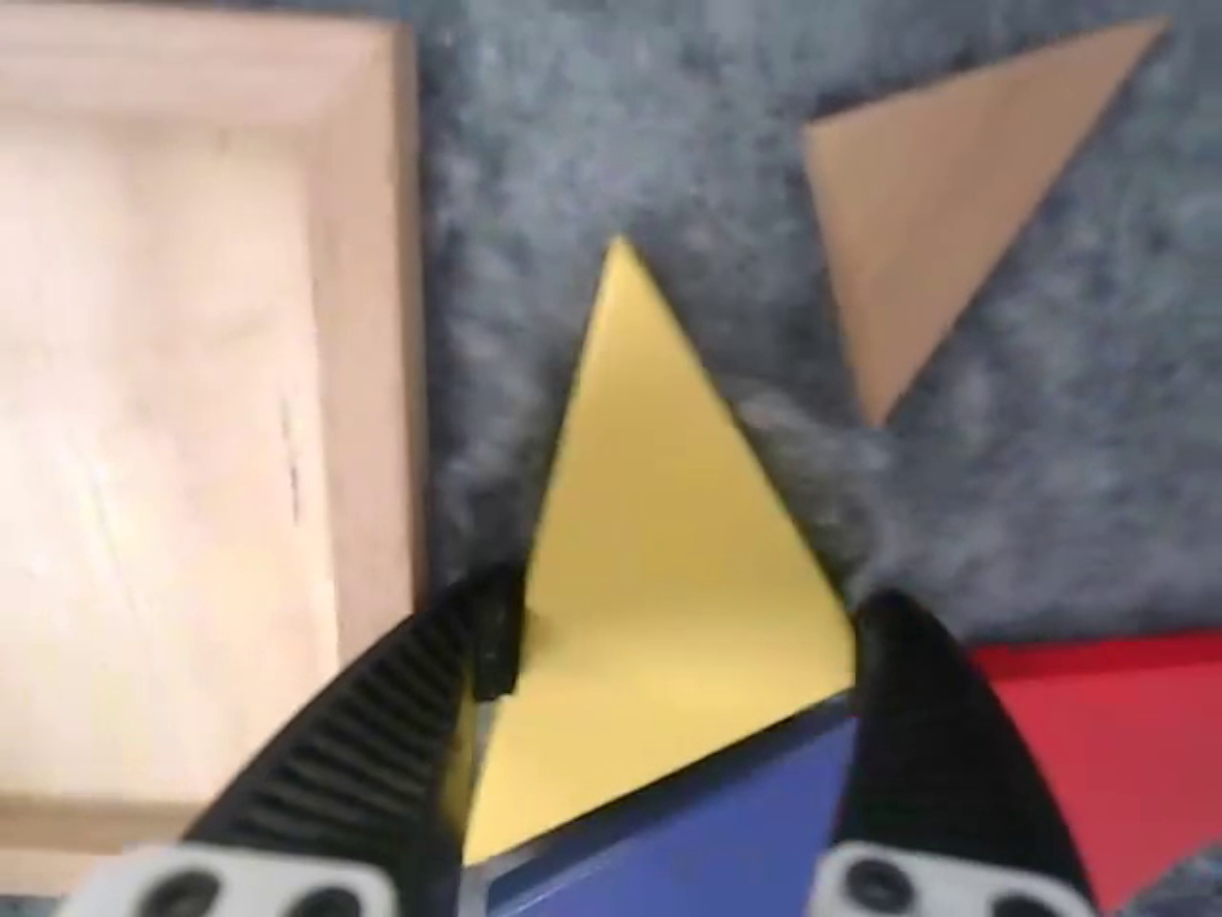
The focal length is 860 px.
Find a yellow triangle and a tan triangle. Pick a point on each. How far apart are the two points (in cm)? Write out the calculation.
Yellow triangle: pixel (659, 553), depth ≈ 10.8 cm
Tan triangle: pixel (948, 180), depth ≈ 8.8 cm
Offset in the image plane ≈ 4.9 cm
Depth offset = 10.8 - 8.8 = 2.0 cm
Distance = sqrt(offset in the image plane^2 + depth offset^2) = sqrt(4.9^2 + 2.0^2) = 5.3 cm
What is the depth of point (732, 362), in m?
0.105
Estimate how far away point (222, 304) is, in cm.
10.1
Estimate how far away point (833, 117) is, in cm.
9.3
